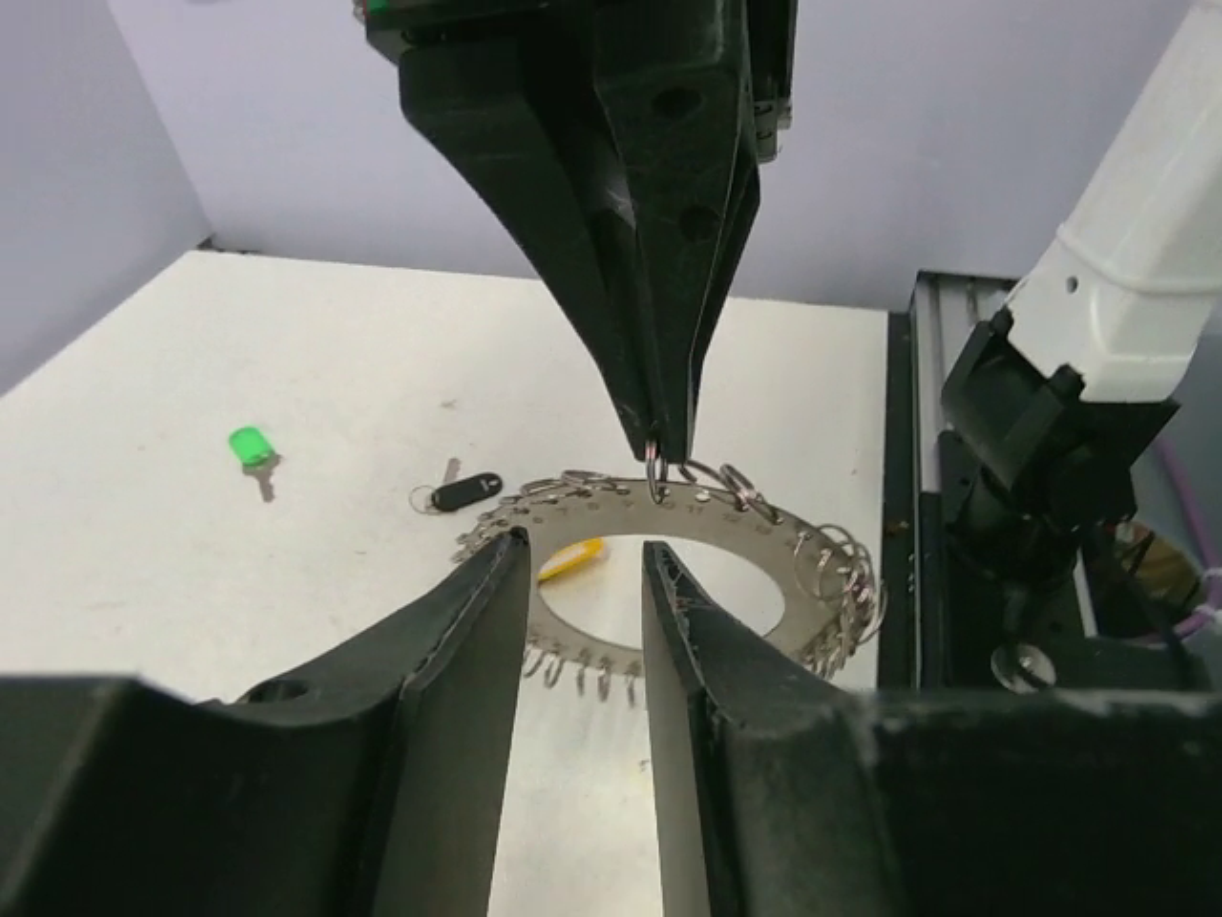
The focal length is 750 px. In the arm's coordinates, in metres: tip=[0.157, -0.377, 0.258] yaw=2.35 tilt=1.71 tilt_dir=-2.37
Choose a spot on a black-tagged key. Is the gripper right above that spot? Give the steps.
Black-tagged key: at (455, 495)
Spot straight below the gripper: below the image
Offset right in the image: about -0.114 m
Offset up in the image: about 0.255 m
Image right, in the arm's axes = (cos(yaw), sin(yaw)) = (cos(2.35), sin(2.35)) = (-0.703, 0.711)
Image up, in the arm's axes = (-sin(yaw), cos(yaw)) = (-0.711, -0.703)
Move = offset right * image right + offset up * image up = -0.114 * (-0.703, 0.711) + 0.255 * (-0.711, -0.703) = (-0.101, -0.260) m
New position = tip + move = (0.157, -0.377) + (-0.101, -0.260) = (0.056, -0.637) m
Distance to move = sqrt((-0.101)^2 + (-0.260)^2) = 0.279 m
Lined up (within 0.02 m)? 0.279 >= 0.02, so no
